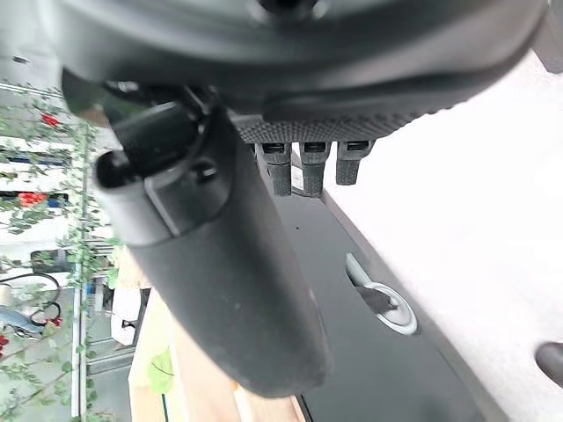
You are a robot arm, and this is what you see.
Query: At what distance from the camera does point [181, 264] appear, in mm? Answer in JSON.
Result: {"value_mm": 61}
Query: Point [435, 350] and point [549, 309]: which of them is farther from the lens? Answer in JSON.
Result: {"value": "point [435, 350]"}
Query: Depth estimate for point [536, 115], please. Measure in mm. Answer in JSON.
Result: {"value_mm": 490}
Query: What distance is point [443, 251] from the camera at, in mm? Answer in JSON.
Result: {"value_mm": 616}
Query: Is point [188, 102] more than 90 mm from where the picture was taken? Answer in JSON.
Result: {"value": false}
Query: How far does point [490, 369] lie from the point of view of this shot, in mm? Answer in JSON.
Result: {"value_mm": 539}
